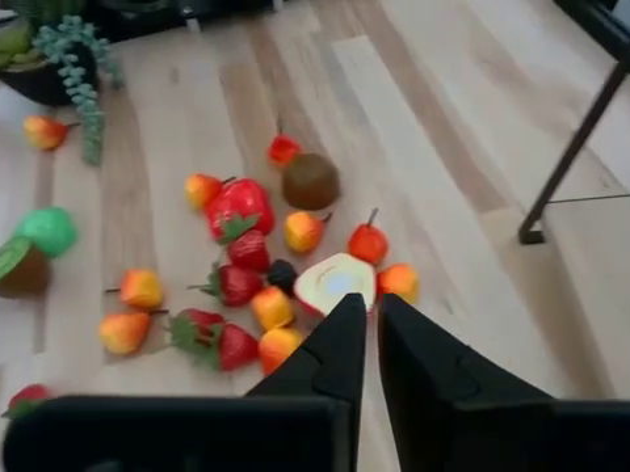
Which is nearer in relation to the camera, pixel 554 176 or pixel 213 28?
pixel 554 176

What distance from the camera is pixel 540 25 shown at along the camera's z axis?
0.471m

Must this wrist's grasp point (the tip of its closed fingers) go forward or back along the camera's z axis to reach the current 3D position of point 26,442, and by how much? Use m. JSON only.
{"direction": "back", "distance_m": 0.072}

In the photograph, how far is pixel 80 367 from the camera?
0.315m

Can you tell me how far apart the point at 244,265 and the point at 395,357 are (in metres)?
0.250

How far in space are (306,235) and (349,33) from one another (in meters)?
0.291

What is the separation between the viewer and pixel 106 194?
0.401 meters

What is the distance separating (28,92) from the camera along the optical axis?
440 mm

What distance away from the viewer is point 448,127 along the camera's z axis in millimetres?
404

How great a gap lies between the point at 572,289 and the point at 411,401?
240mm

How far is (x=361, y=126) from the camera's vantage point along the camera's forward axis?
0.415m

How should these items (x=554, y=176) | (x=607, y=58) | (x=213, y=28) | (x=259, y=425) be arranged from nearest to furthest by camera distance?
1. (x=259, y=425)
2. (x=554, y=176)
3. (x=607, y=58)
4. (x=213, y=28)

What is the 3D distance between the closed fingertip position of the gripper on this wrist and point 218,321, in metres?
0.214

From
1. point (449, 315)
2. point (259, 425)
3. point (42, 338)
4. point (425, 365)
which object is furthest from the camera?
point (42, 338)

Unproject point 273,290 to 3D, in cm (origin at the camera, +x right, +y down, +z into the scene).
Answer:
(-2.9, 3.9, 30.5)

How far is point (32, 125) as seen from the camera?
42.1cm

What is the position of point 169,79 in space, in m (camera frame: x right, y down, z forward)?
(-0.161, -0.175, 0.480)

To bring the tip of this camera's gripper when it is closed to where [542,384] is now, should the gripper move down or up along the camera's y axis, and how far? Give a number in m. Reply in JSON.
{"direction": "down", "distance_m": 0.080}

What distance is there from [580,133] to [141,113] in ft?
1.335

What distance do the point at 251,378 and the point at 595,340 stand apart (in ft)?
0.726

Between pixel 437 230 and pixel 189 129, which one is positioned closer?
pixel 437 230

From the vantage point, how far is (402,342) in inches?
3.08

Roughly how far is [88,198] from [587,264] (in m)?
0.411

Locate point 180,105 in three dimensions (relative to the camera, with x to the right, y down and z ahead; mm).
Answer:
(-142, -138, 456)

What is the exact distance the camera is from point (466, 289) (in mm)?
317

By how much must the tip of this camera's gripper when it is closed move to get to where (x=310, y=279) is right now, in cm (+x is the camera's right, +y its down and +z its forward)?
(-1.8, 1.2, 19.5)
